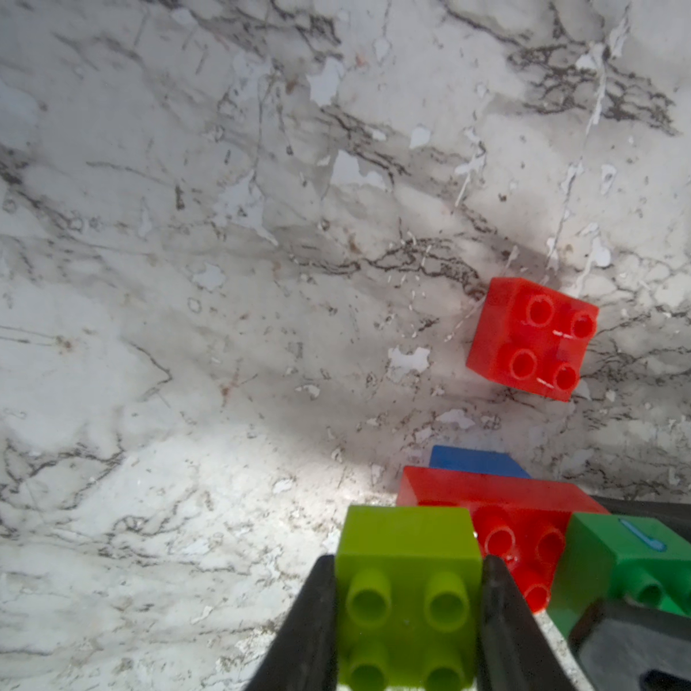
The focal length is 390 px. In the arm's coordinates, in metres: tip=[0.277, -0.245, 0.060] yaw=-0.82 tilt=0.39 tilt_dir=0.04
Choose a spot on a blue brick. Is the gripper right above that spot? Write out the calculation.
Blue brick: pixel (447, 456)
Where the gripper would land: (401, 571)
Error right in the picture ≈ 0.027 m
Error up in the picture ≈ 0.009 m
Picture right, in the arm's axes = (cos(yaw), sin(yaw)) = (cos(-0.82), sin(-0.82)) = (0.682, -0.731)
Picture up, in the arm's axes = (-sin(yaw), cos(yaw)) = (0.731, 0.682)
Move = error right × picture right + error up × picture up = 0.027 × (0.682, -0.731) + 0.009 × (0.731, 0.682) = (0.025, -0.014) m
Goal = tip + move = (0.277, -0.245) + (0.025, -0.014) = (0.302, -0.259) m
Length of the move = √(0.025² + (-0.014)²) = 0.029 m
Lined up (within 0.02 m)? 0.029 ≥ 0.02, so no
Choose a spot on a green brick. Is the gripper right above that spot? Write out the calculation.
Green brick: pixel (623, 559)
Where the gripper would land: (401, 571)
Error right in the picture ≈ 0.053 m
Error up in the picture ≈ 0.001 m
Picture right, in the arm's axes = (cos(yaw), sin(yaw)) = (cos(-0.82), sin(-0.82)) = (0.682, -0.731)
Picture up, in the arm's axes = (-sin(yaw), cos(yaw)) = (0.731, 0.682)
Move = error right × picture right + error up × picture up = 0.053 × (0.682, -0.731) + 0.001 × (0.731, 0.682) = (0.037, -0.038) m
Goal = tip + move = (0.277, -0.245) + (0.037, -0.038) = (0.314, -0.283) m
Length of the move = √(0.037² + (-0.038)²) = 0.053 m
Lined up (within 0.02 m)? 0.053 ≥ 0.02, so no
